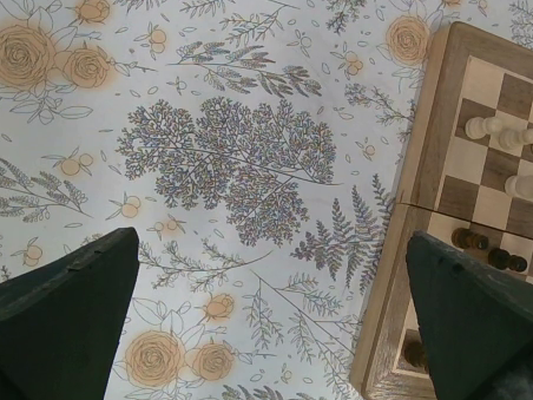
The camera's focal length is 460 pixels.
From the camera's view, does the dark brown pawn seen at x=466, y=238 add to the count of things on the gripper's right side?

yes

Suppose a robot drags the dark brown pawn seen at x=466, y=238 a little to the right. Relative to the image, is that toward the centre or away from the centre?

away from the centre

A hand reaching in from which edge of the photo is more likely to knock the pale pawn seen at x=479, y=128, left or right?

right

